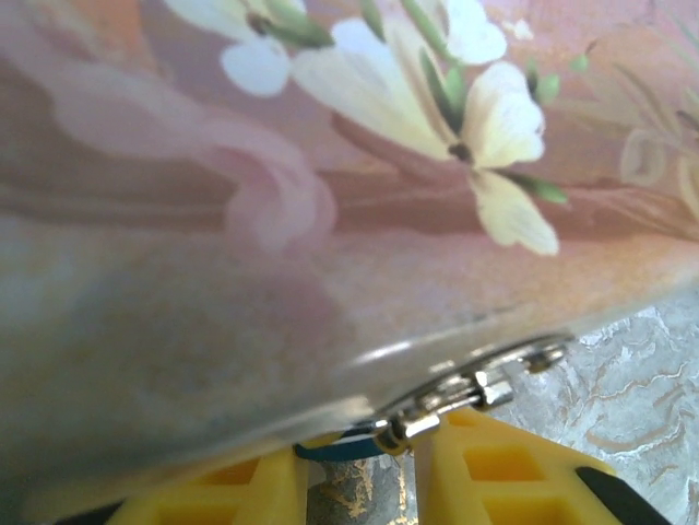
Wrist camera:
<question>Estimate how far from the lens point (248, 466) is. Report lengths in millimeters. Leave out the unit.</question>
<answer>66</answer>
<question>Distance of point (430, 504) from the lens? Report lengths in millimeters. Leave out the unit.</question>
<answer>73</answer>
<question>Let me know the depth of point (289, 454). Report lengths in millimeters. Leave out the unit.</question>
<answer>69</answer>
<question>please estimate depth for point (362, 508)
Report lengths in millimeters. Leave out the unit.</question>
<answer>104</answer>
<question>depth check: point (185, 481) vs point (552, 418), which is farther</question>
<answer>point (552, 418)</answer>
